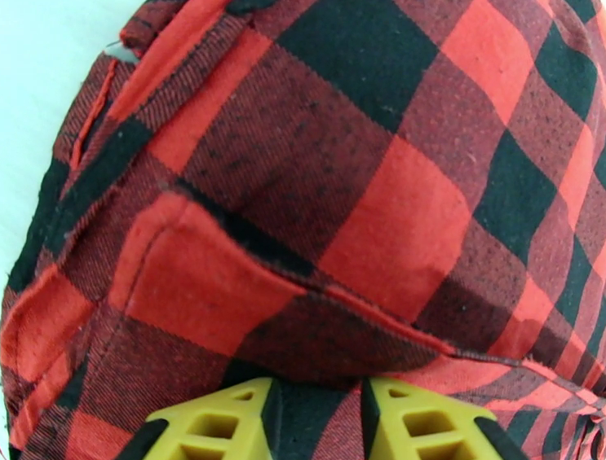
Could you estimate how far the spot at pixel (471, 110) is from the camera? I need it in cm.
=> 9.5 centimeters.
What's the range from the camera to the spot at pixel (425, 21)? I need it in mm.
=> 86 millimeters.
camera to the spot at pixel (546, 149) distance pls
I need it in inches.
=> 4.4 inches.
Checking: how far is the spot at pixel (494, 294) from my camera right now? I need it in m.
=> 0.105 meters.
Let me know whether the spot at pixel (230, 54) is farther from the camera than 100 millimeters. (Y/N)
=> N.
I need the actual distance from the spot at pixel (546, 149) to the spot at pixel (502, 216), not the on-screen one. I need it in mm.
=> 46 millimeters.
